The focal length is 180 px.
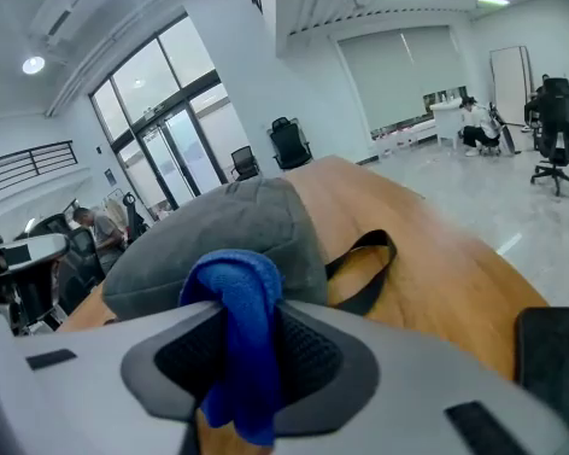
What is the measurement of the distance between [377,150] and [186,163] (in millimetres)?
4297

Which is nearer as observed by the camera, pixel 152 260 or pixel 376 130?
pixel 152 260

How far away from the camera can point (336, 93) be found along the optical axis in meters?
3.006

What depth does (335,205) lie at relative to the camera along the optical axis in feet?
1.400

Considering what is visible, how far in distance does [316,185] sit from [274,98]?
3.393 metres

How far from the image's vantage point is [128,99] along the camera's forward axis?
2878 mm

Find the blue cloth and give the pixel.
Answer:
[240,330]

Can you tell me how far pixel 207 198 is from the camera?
22.1 cm

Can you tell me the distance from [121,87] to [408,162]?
22.170ft

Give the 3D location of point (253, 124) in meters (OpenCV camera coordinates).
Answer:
(-0.560, -2.050, 3.270)

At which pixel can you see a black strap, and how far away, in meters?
(361, 263), 0.256 meters

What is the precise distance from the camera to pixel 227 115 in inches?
133.03

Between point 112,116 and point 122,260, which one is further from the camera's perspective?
point 112,116

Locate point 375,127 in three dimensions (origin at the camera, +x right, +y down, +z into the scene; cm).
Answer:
(195.5, -200.3, 337.1)

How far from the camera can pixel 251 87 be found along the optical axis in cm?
291.1

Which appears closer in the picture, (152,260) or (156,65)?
(152,260)

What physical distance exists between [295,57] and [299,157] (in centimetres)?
201.5

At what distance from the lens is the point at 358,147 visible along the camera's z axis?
3512mm

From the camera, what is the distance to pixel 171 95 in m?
2.990
